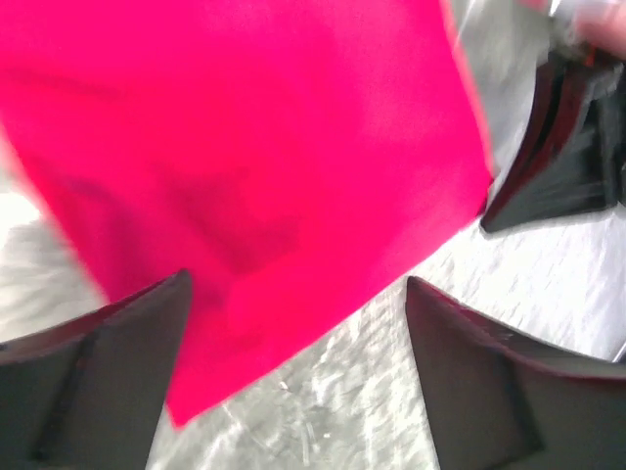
The camera sees the spot at 526,312 at a depth of 384 mm.
Going straight from the spot at 410,92 to the spot at 166,76 covers 144 mm.
The camera is separated from the spot at 166,76 by 181 mm.
The spot at 268,381 is at a depth of 232 mm.
Depth comparison of the spot at 137,78 and the spot at 410,92: the farther is the spot at 410,92.
Along the camera's viewing axis, the spot at 485,179 is 274 mm out.
Straight-line distance, the spot at 485,179 to the spot at 137,78: 230 mm.
The scene depth at the spot at 252,345 is 212 mm.
